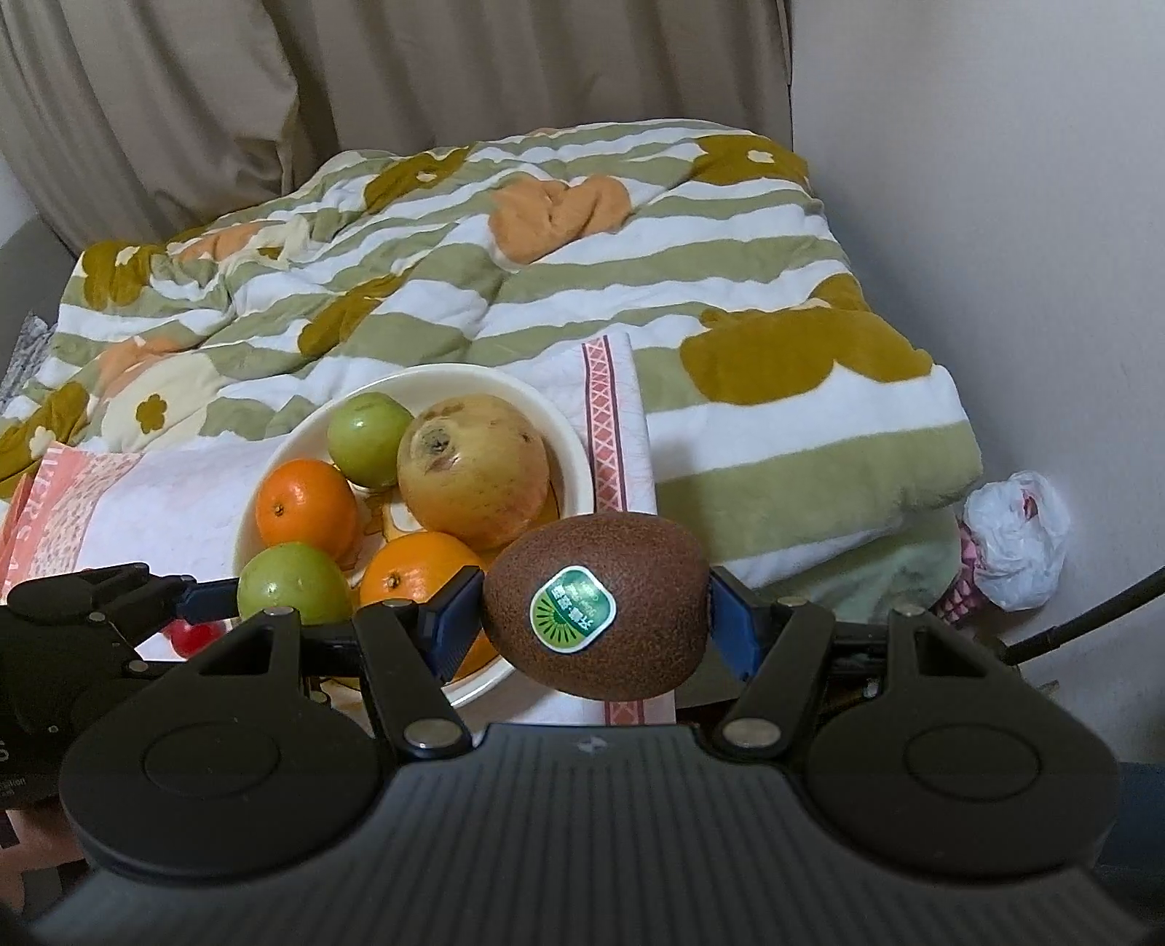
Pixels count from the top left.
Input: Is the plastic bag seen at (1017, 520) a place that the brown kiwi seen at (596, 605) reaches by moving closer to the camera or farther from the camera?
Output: farther
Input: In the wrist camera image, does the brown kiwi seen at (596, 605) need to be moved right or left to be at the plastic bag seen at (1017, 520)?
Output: right
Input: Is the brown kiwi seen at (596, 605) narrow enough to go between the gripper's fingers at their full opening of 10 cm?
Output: yes
